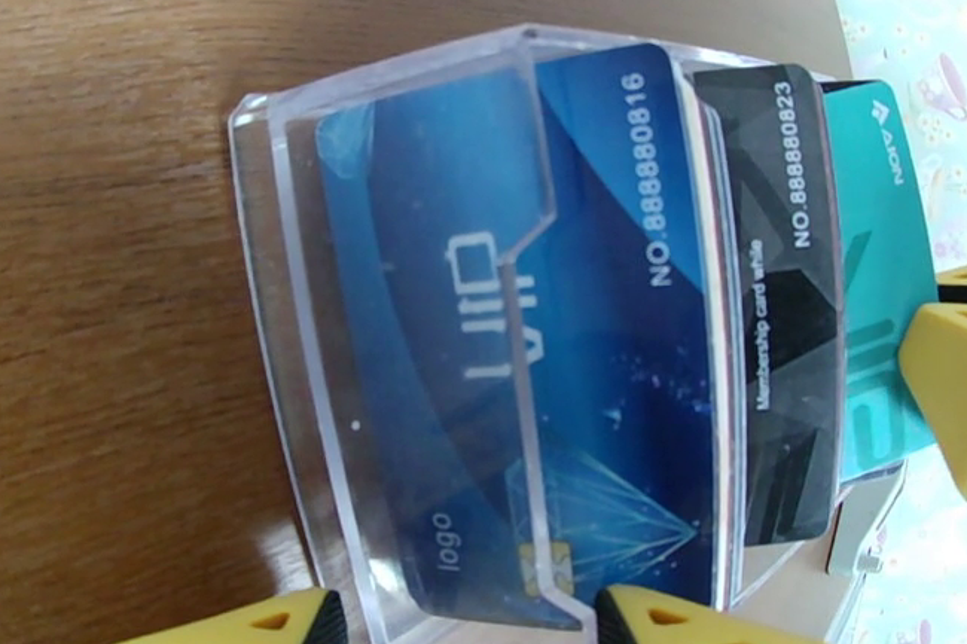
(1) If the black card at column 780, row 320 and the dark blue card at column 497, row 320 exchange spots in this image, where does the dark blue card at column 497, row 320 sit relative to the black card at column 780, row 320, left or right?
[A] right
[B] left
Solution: A
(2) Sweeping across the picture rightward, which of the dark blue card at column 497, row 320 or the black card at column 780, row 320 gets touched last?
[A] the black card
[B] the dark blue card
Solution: A
